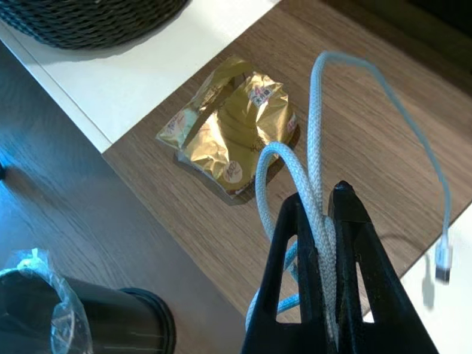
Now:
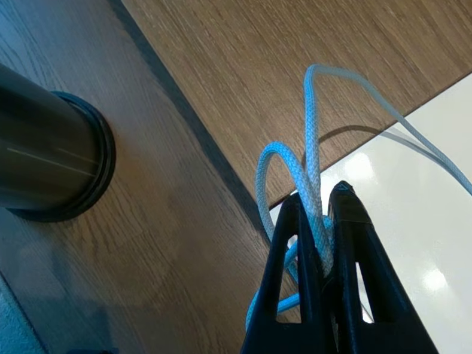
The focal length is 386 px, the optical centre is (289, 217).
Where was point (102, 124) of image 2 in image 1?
[162, 305]
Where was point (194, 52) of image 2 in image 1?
[240, 284]
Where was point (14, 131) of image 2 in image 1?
[107, 334]
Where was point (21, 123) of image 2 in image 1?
[111, 326]
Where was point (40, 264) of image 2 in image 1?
out of view
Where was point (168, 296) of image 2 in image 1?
out of view
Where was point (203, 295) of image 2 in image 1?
out of view
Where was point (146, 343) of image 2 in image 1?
out of view
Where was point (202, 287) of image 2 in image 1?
out of view
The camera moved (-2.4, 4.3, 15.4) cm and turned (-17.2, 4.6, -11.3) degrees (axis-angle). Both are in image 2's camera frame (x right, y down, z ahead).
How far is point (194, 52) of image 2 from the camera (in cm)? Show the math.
Match in image 1: (240, 284)
Lens distortion: small
With the camera's turn undone = (240, 284) rotated by (17.2, -4.6, 11.3) degrees = (207, 154)
Disparity in y = 154 - 52 = 102 px
Pixels from centre = 154 - 217 = -63 px
Depth = (focal length × move down - pixels from centre × move ahead) / disparity = (386 × 4.3 - (-63) × 15.4) / 102 = (1659.8 - (-970.2)) / 102 = 2630 / 102 = 25.8 cm
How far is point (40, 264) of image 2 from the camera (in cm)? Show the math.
Match in image 1: out of view, so can't triangulate
Depth ≈ 66.9 cm
